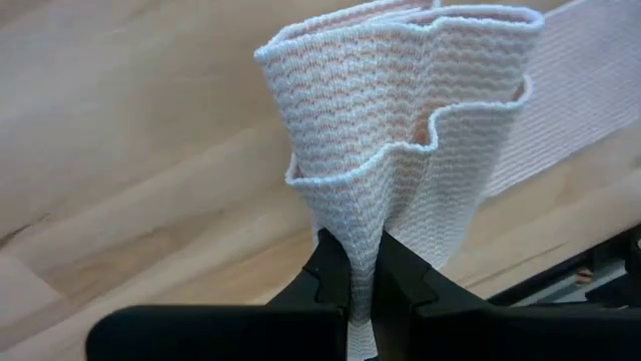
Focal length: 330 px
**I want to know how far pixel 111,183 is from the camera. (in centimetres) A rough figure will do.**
14 cm

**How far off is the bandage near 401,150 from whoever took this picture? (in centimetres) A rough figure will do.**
9 cm

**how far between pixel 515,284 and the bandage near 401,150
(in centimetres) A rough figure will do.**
20 cm

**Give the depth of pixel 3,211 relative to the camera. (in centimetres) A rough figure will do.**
13 cm

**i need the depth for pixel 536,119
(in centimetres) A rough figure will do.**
17 cm

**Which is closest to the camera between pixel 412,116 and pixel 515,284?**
Pixel 412,116

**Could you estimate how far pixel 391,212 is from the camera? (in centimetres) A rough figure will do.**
11 cm

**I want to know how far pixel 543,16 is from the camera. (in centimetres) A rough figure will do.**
14 cm

